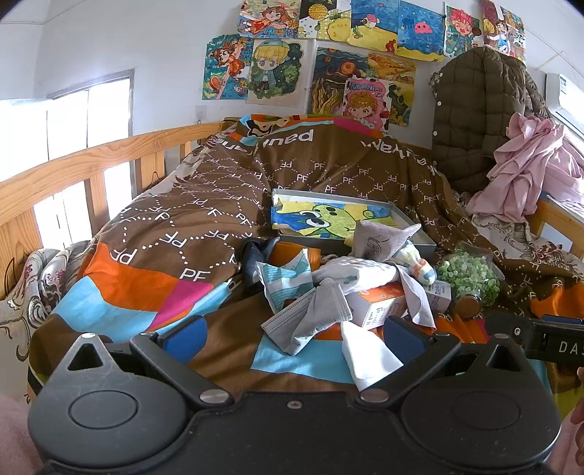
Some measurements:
Prompt: distance camera the wooden rail located at (73, 172)
No need to be exact. Don't use digits.
Response: thirty-four centimetres

Prompt: Camera-wise, the olive jacket located at (477, 110) or the surface at (122, 64), which is closer?
Response: the olive jacket located at (477, 110)

Prompt: Could you check if the grey face mask located at (310, 314) is closer to the camera than 70 centimetres? (Y/N)
Response: Y

Prompt: How big is the depth gap between the surface at (222, 226) and the white cloth located at (371, 360)? No need to be exact. Don't use digits.
Response: fifteen centimetres

Prompt: Which is closer: the surface at (379, 188), the surface at (204, 66)?
Response: the surface at (379, 188)

